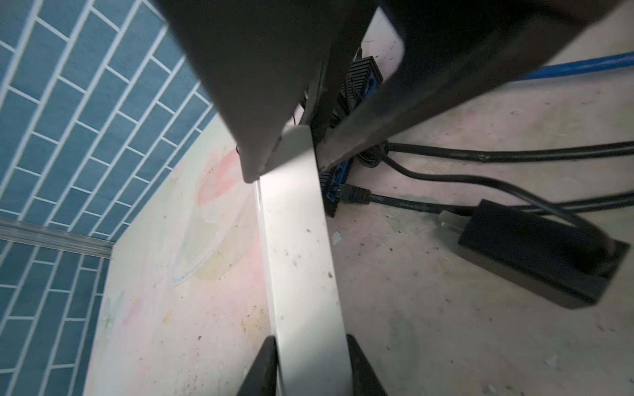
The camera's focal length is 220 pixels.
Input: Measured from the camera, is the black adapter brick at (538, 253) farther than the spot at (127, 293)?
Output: no
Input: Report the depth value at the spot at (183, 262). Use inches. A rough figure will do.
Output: 14
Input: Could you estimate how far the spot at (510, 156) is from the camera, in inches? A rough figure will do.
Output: 5
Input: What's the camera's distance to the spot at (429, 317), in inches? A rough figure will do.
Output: 5
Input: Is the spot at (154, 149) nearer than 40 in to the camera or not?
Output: yes
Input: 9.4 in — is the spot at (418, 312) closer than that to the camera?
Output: yes
